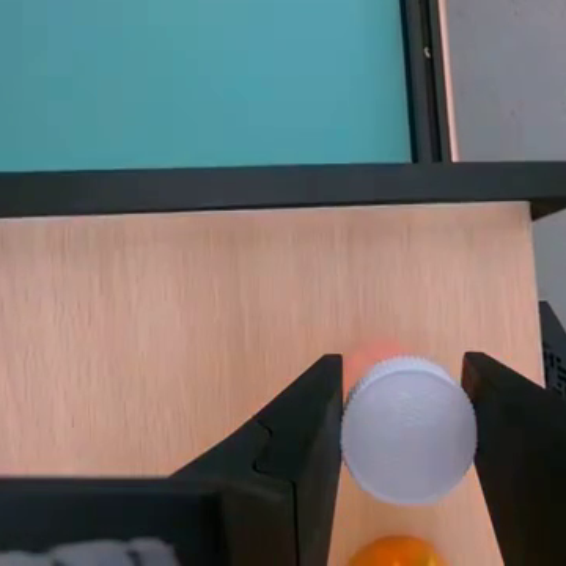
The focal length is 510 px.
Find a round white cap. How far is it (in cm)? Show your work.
Pixel: (409, 414)
Edge pixels: (408, 357), (408, 503)
Apparent size = 503 - 357 = 146 px
True size: about 2.7 cm
Distance from the camera = focal length * true size / apparent size = 510 * 2.7 / 146 = 9.4 cm
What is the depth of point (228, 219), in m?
0.16
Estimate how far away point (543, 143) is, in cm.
129.4
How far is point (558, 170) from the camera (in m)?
0.15
